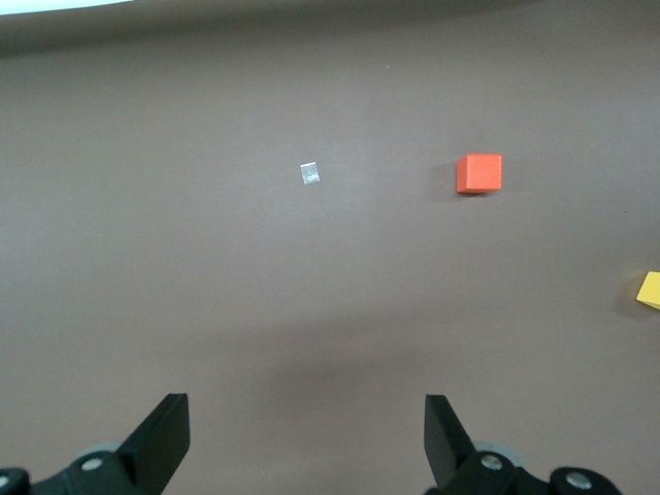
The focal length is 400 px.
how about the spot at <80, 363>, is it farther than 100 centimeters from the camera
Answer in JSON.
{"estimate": false}

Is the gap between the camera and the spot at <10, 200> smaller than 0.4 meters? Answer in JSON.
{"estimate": false}

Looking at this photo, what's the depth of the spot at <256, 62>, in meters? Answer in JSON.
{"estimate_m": 0.596}

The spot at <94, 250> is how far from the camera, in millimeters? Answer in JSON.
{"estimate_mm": 609}

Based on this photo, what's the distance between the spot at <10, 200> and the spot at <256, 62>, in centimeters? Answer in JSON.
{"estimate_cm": 42.9}

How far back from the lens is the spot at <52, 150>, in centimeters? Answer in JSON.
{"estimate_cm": 60.1}

